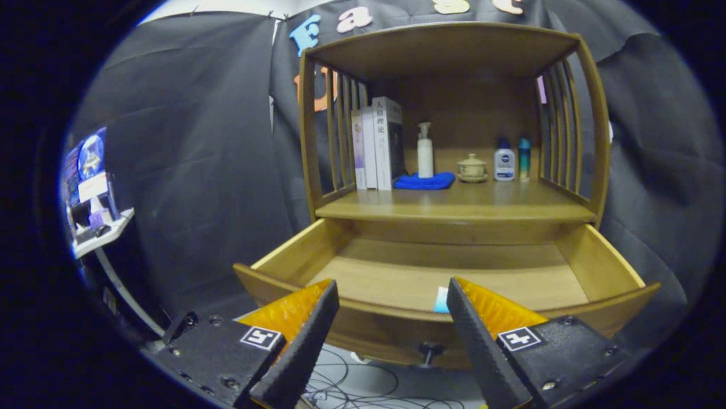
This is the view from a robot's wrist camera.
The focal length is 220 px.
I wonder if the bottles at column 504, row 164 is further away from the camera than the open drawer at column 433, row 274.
yep

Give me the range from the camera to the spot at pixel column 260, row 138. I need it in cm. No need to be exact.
Roughly 103 centimetres.

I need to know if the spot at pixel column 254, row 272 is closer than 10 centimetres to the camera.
nope

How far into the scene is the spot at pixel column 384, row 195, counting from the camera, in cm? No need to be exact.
That's 51 centimetres.

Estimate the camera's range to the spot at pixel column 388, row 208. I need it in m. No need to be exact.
Around 0.41 metres.

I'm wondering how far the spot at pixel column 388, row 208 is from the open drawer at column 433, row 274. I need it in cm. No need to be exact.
About 16 centimetres.

